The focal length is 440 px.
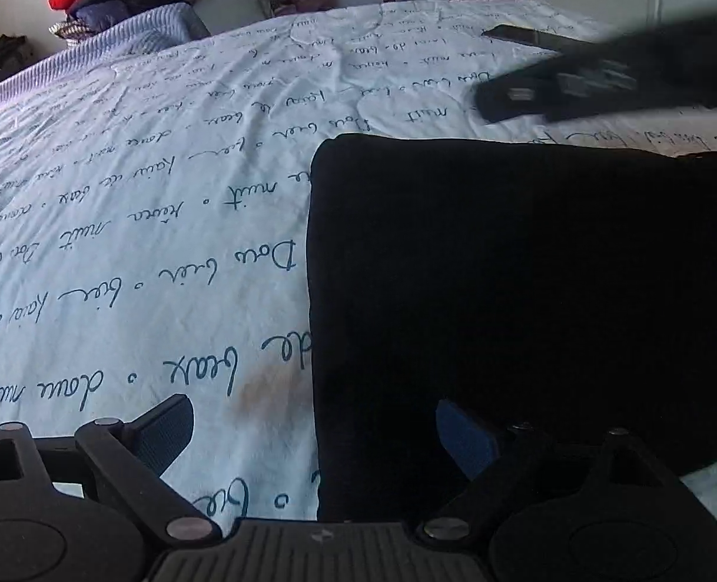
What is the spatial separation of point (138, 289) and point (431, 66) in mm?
349

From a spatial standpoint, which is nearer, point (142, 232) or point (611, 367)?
point (611, 367)

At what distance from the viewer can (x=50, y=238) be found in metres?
0.272

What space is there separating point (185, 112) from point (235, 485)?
0.371 meters

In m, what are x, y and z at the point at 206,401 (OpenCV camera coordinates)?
(-0.064, 0.047, 0.173)

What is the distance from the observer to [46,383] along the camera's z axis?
0.184m

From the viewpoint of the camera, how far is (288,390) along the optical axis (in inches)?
6.84

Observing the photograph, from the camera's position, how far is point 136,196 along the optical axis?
0.289m

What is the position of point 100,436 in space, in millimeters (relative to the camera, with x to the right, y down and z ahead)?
(-56, 32, 80)

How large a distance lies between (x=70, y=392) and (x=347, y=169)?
0.676 ft

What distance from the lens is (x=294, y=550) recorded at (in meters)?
0.054

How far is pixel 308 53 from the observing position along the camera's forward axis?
1.528ft

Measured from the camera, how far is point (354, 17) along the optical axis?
576 millimetres

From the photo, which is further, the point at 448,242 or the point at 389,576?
the point at 448,242

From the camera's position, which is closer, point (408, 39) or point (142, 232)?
point (142, 232)

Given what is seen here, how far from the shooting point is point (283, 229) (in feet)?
0.807

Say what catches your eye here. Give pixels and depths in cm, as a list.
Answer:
- light blue bed sheet (102, 232): 26.5 cm
- black pants (543, 291): 19.3 cm
- dark phone (531, 36): 46.7 cm

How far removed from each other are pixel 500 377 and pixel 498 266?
0.202 ft
